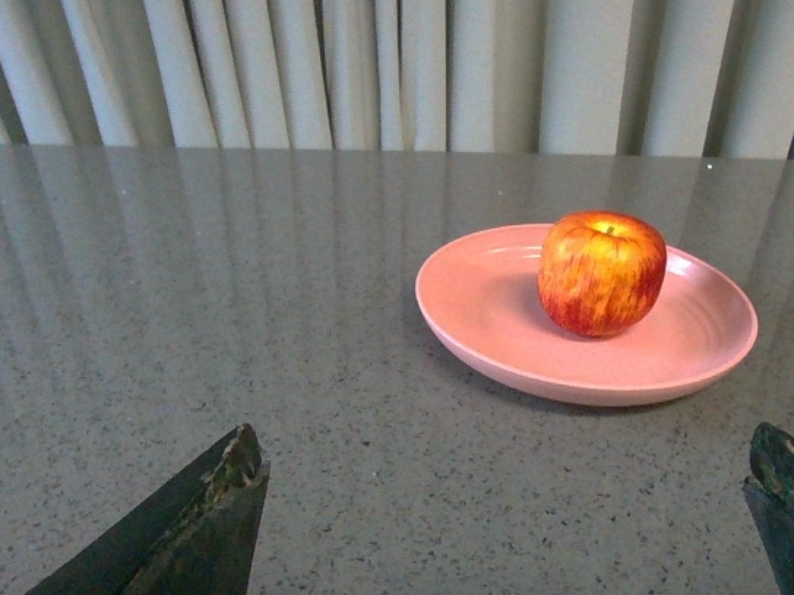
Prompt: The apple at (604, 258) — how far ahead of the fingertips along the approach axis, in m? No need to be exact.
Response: Approx. 0.19 metres.

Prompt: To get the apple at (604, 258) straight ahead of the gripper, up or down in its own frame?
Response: Down.

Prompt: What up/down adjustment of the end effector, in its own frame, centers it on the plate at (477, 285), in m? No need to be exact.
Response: Down: 0.11 metres.

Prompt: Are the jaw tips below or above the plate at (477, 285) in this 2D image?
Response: Below.

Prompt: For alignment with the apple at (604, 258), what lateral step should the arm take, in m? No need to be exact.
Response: Right: 0.07 metres.

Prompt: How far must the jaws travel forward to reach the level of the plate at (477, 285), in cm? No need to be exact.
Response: Approx. 26 centimetres.

